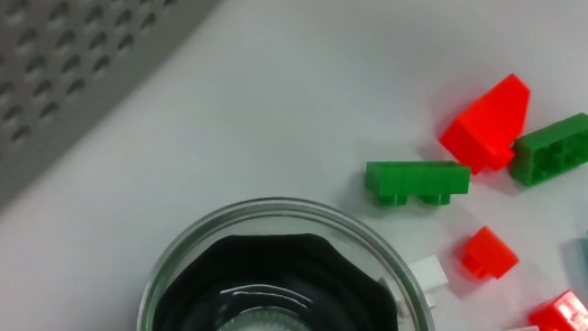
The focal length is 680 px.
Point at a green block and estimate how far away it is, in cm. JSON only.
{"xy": [417, 181], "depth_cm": 22.4}
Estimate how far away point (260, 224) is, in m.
0.183
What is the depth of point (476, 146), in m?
0.235
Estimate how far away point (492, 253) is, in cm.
22.2
